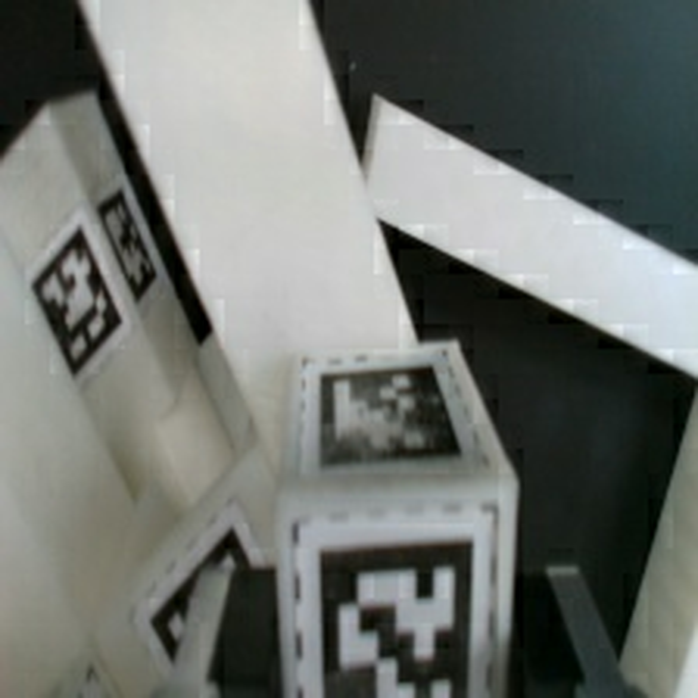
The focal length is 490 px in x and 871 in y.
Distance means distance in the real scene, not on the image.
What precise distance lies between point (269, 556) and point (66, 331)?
0.297ft

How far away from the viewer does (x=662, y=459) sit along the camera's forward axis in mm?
211

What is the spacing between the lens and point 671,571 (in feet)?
0.658

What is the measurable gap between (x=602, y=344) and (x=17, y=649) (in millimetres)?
200

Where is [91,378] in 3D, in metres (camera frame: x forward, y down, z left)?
(0.156, 0.006, 0.083)

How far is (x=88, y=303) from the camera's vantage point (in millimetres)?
153

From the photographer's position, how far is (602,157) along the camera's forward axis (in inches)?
7.37

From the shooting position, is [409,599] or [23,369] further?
[23,369]

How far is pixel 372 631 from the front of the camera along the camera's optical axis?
0.066 m

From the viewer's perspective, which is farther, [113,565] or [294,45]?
[113,565]

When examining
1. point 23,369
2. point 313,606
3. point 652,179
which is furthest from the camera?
point 652,179

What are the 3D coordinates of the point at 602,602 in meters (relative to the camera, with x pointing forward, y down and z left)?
(0.222, 0.066, -0.112)

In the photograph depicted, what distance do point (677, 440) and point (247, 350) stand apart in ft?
0.645

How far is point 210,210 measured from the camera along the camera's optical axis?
0.298 feet

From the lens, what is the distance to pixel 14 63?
16.9 centimetres

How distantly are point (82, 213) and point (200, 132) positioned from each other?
0.270ft

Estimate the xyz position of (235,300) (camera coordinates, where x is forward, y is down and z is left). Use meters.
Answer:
(0.094, -0.005, 0.023)

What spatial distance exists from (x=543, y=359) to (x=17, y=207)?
0.613ft

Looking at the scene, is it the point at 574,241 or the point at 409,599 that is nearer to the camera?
the point at 409,599

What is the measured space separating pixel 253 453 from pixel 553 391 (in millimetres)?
144

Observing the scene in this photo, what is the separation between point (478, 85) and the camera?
0.180m

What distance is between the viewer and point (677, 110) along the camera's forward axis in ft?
0.609

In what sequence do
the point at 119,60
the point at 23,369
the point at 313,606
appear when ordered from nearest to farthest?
1. the point at 313,606
2. the point at 119,60
3. the point at 23,369
